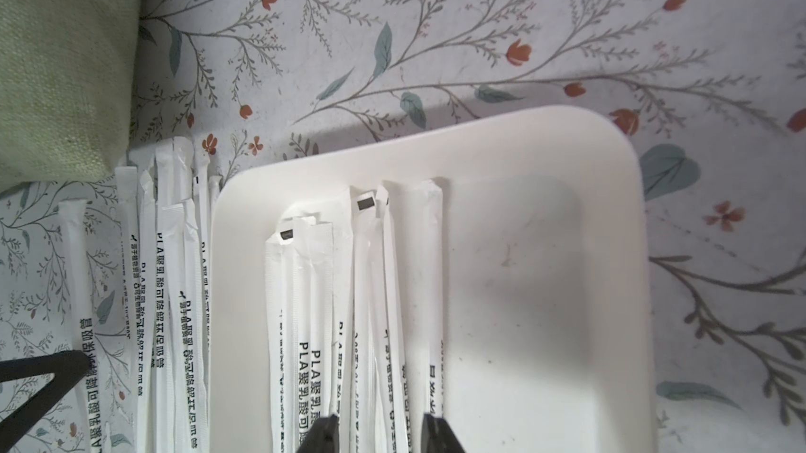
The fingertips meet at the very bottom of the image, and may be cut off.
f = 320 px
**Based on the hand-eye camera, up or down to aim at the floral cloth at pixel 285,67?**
up

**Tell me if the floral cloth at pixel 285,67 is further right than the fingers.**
no

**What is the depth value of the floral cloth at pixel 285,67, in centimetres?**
21.2 cm

